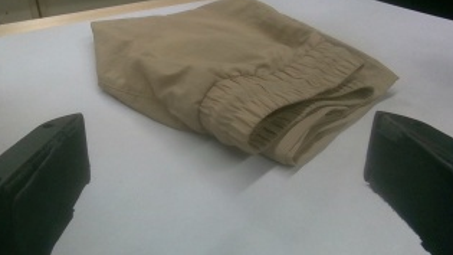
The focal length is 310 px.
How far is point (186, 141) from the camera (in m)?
0.236
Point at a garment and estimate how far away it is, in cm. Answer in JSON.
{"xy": [226, 69], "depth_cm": 24.7}
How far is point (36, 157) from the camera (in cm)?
6.9
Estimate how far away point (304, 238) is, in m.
0.175
